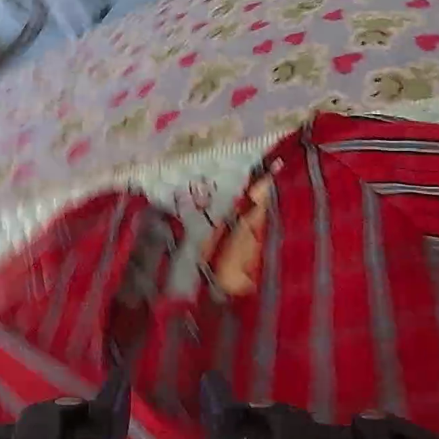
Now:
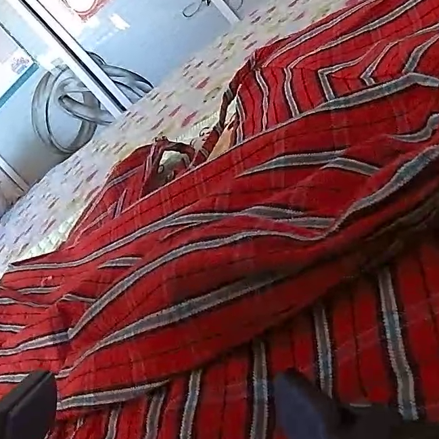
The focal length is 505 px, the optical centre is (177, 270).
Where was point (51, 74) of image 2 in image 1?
out of view
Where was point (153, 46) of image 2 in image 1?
out of view
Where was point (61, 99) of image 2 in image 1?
[8, 0]
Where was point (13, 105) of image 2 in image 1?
out of view
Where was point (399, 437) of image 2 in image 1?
on the gripper
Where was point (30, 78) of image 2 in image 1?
out of view
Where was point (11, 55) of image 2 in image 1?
out of view
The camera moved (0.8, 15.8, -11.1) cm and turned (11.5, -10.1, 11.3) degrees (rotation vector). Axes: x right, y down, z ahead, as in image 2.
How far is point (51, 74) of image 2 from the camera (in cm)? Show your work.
Same point in image 1: out of view, so can't triangulate
Estimated depth ≈ 213.2 cm
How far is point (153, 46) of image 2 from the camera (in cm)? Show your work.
Same point in image 1: out of view, so can't triangulate
Estimated depth ≈ 197.4 cm
